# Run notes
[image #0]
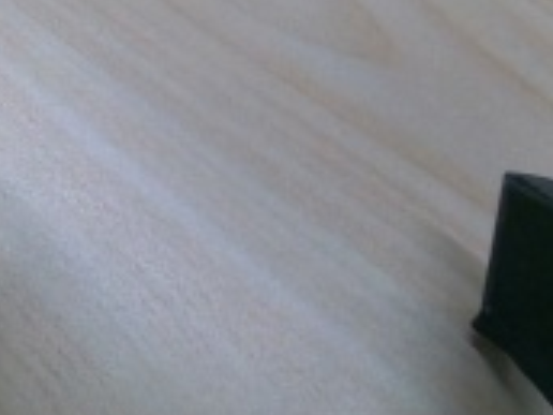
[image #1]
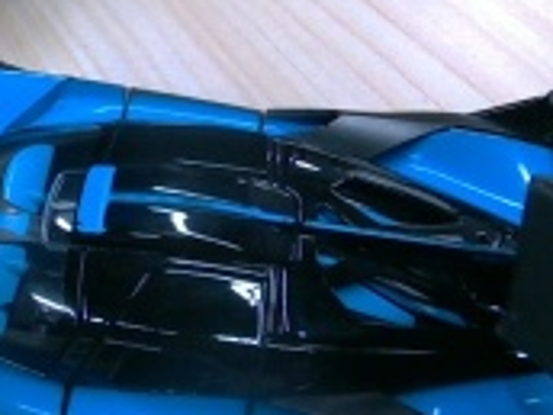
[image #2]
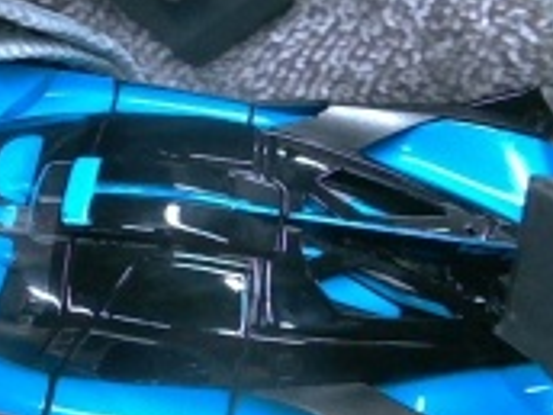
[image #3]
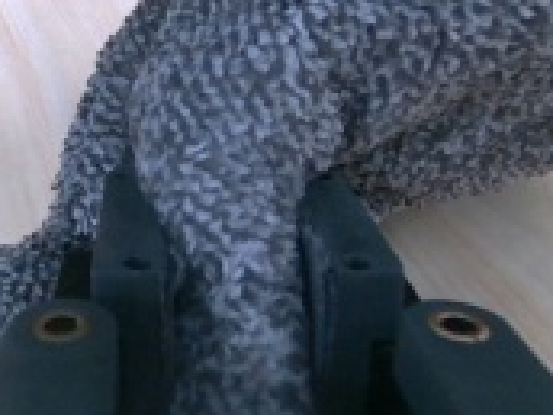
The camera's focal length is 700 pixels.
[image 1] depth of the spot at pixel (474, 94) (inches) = 6.8
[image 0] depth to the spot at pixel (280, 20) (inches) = 5.1
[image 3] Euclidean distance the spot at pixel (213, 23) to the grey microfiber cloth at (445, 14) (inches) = 1.1
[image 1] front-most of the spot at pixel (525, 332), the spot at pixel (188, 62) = spot at pixel (525, 332)
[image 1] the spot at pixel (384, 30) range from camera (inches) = 7.1
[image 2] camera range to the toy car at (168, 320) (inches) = 3.8
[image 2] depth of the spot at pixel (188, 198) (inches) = 4.1
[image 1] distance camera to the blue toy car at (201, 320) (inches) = 3.8
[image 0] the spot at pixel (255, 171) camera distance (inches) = 4.5
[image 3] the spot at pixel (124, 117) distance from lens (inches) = 4.2
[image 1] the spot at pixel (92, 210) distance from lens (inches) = 3.9
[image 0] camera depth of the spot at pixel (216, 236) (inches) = 4.3
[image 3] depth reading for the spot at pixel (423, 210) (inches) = 6.6
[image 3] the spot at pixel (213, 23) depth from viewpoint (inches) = 3.6
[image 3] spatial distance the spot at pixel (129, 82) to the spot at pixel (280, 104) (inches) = 1.3
